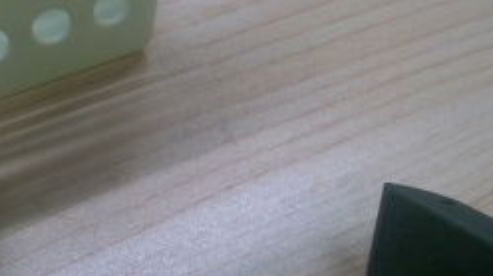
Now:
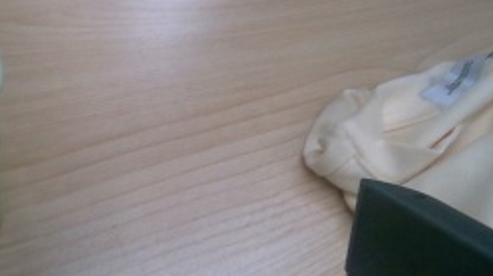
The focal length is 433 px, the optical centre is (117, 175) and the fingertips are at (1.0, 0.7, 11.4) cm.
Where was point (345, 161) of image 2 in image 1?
out of view
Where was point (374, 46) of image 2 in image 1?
out of view
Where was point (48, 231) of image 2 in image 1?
[218, 57]
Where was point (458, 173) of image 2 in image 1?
out of view
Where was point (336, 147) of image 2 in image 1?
out of view
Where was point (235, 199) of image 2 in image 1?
[479, 8]
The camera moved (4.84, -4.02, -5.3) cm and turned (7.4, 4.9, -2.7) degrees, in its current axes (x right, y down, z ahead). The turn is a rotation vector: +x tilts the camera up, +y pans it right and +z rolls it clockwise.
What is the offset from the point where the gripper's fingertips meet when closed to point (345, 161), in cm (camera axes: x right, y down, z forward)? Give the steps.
Same point in image 1: out of view, so can't triangulate
Depth: about 19.5 cm
Right of the camera = (x - centre x) * depth / focal length = (345 - 117) * 19.5 / 433 = 10.3 cm
Down from the camera = (y - centre y) * depth / focal length = (161 - 175) * 19.5 / 433 = -0.6 cm
From the fingertips = (right, down, depth) - fingertips = (10.3, -0.6, 19.5) - (1.0, 0.7, 11.4) = (9.3, -1.3, 8.1) cm
Is that point where the fingertips would close? no
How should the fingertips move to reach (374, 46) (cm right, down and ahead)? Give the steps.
Same point in image 1: out of view, so can't triangulate
Depth: about 28.0 cm
Right of the camera: about 16.8 cm
Down from the camera: about -8.4 cm
From the fingertips = (right, down, depth) - fingertips = (16.8, -8.4, 28.0) - (1.0, 0.7, 11.4) = (15.8, -9.1, 16.6) cm
Is that point where the fingertips would close? no
